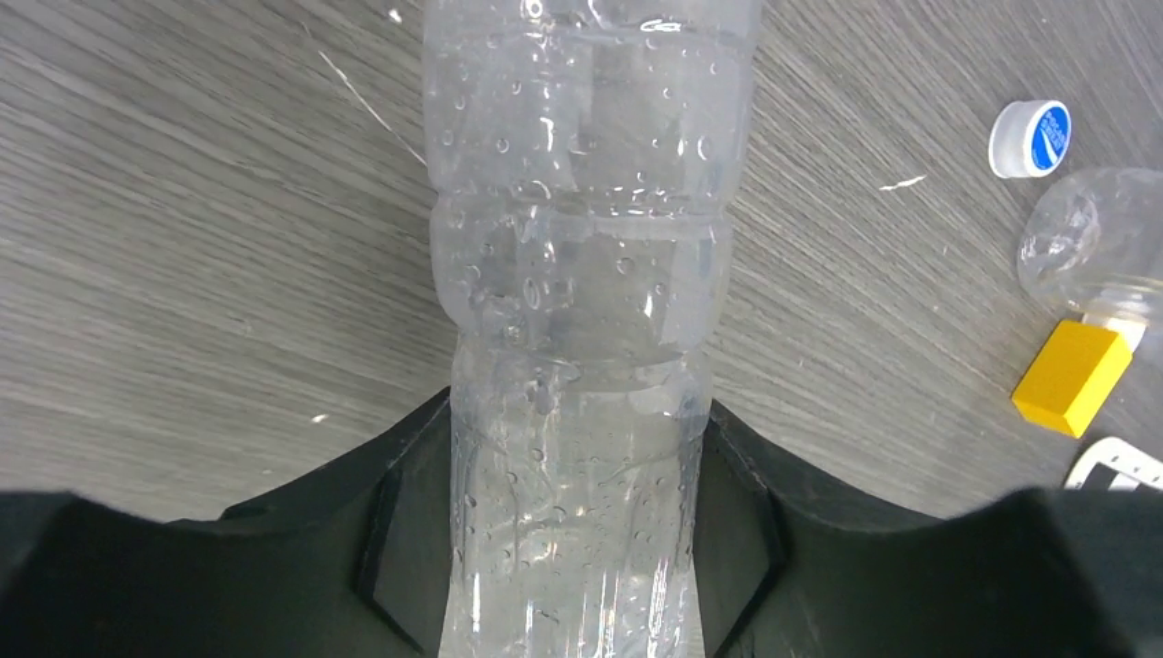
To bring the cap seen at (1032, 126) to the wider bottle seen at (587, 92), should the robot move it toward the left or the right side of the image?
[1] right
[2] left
2
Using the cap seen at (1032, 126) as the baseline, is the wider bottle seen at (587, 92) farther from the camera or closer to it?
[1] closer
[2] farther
1
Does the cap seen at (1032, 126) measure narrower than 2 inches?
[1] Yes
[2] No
1
